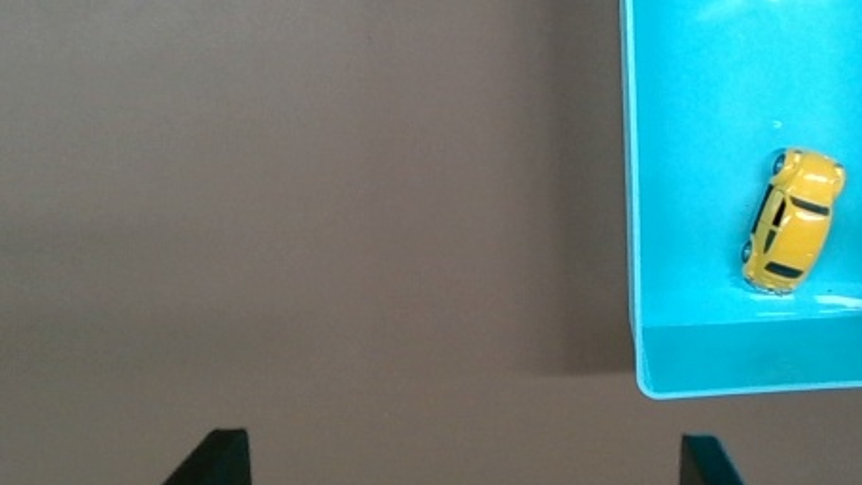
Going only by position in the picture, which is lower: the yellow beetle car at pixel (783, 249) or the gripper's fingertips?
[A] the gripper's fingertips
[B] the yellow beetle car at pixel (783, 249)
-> [A]
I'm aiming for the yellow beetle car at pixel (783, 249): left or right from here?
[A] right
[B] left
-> [A]
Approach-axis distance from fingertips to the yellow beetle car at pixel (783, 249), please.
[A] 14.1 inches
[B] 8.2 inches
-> [A]
